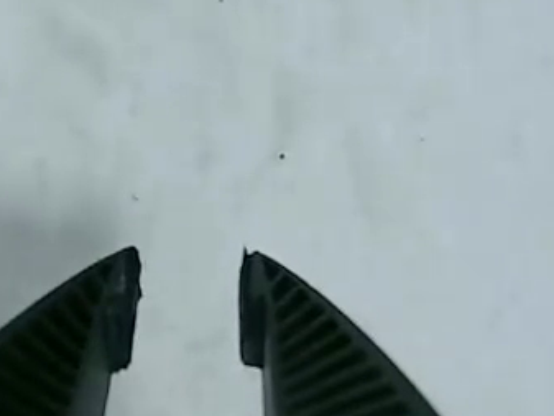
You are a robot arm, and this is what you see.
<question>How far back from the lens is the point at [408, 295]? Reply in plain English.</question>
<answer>Estimated at 18.4 cm.</answer>
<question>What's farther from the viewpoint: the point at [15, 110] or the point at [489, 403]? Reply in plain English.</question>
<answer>I think the point at [489, 403].</answer>
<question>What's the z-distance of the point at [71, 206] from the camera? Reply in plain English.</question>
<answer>It's about 15.4 cm away.</answer>
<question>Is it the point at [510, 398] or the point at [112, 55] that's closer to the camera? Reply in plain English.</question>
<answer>Going with the point at [112, 55].</answer>
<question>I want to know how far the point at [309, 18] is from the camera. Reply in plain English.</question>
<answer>18.1 cm from the camera.</answer>
